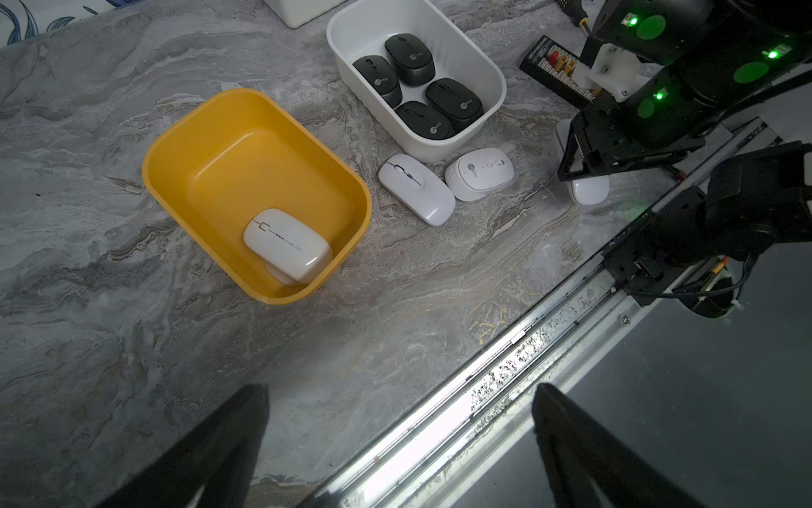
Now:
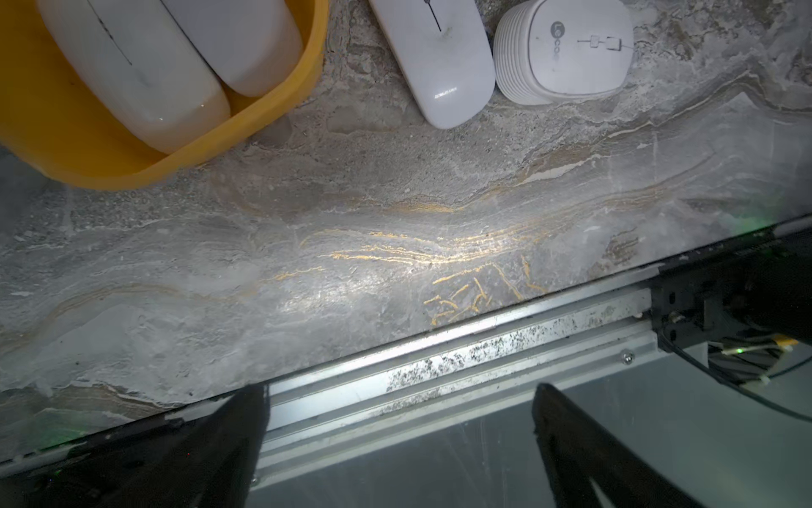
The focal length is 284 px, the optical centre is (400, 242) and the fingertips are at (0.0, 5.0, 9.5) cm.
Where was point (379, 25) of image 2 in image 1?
[392, 194]
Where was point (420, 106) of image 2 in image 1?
[423, 219]
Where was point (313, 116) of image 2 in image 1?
[371, 244]
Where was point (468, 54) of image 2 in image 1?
[438, 189]
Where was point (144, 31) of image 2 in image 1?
[293, 228]
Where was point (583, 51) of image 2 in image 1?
[487, 170]
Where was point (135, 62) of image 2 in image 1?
[293, 244]
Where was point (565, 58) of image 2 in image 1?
[480, 175]
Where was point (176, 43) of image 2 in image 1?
[308, 232]
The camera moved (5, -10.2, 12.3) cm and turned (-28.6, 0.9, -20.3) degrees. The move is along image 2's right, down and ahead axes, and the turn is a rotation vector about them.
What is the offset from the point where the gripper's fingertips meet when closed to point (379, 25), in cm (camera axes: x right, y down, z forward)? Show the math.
Same point in image 1: (392, 194)
Lens distortion: small
Corrected for the turn = (392, 194) rotated by (28.6, -0.9, 20.3) degrees = (436, 22)
Shift in x = 436 − 379 = 57 px
Pixels from centre = 436 − 400 = 36 px
Depth = (focal length × move right − pixels from centre × move ahead) / shift = (284 × 5 − 36 × 12.3) / 57 = (1420 − 442.8) / 57 = 977.2 / 57 = 17.1 cm
Right of the camera ≈ -1.3 cm
Down from the camera ≈ -12.2 cm
Offset = (right, down, depth) − fingertips = (-1.3, -12.2, 17.1) − (0.0, 5.0, 9.5) = (-1.3, -17.2, 7.6) cm
Would the fingertips close on that exact spot? no
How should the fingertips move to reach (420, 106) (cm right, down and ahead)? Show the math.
Same point in image 1: (423, 219)
Lens distortion: small
Corrected for the turn = (423, 219) rotated by (28.6, -0.9, 20.3) degrees = (458, 71)
Shift in x = 458 − 420 = 38 px
Pixels from centre = 458 − 400 = 58 px
Depth = (focal length × move right − pixels from centre × move ahead) / shift = (284 × 5 − 58 × 12.3) / 38 = (1420 − 713.4) / 38 = 706.6 / 38 = 18.6 cm
Right of the camera ≈ 1.3 cm
Down from the camera ≈ -8.3 cm
Offset = (right, down, depth) − fingertips = (1.3, -8.3, 18.6) − (0.0, 5.0, 9.5) = (1.3, -13.3, 9.1) cm
Would the fingertips close on that exact spot? no
